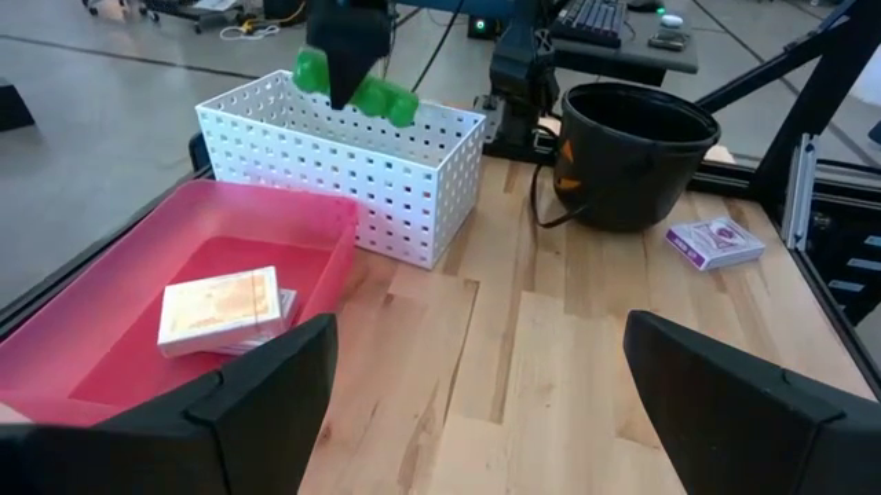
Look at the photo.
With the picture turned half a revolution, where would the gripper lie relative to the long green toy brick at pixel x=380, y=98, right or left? left
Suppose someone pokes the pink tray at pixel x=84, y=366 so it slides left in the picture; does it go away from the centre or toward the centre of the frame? away from the centre
